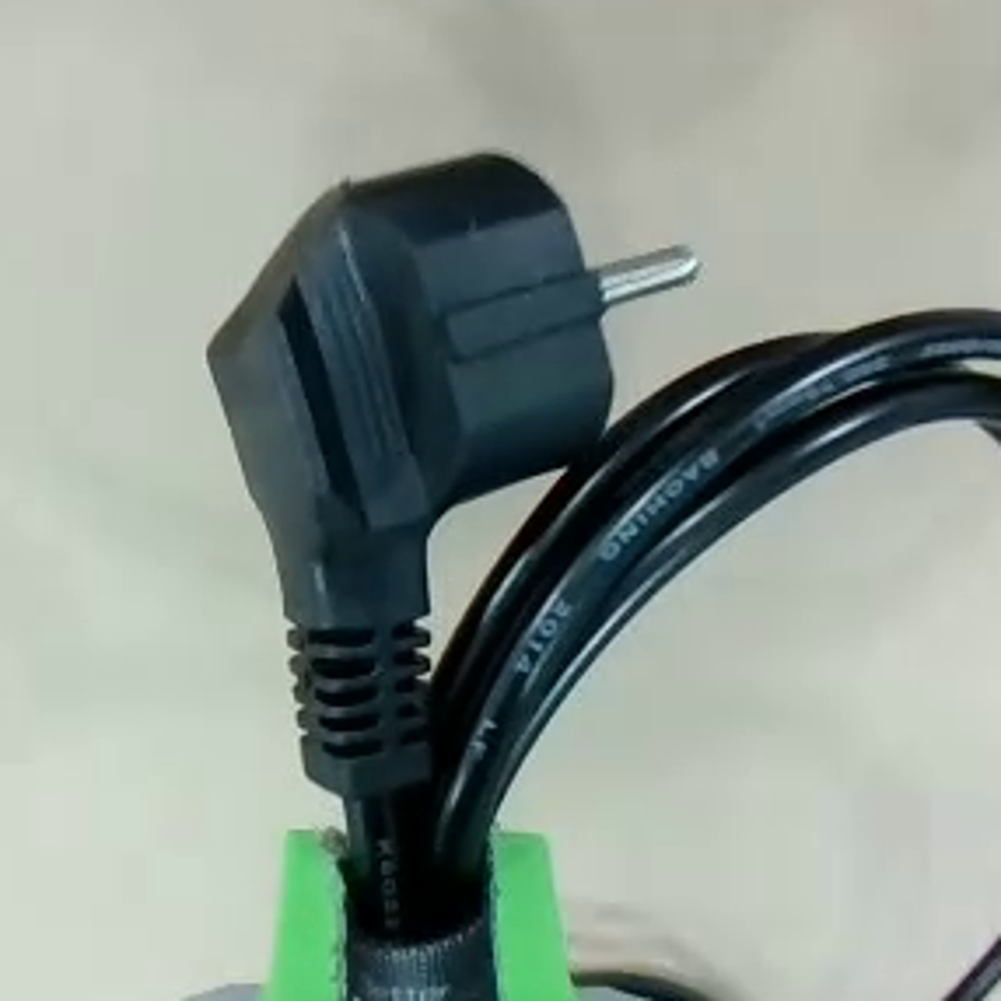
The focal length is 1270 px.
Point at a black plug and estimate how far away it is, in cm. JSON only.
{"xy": [414, 358], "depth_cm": 11.7}
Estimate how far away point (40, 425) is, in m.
0.279
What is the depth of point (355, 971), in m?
0.133
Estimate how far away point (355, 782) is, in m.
0.130
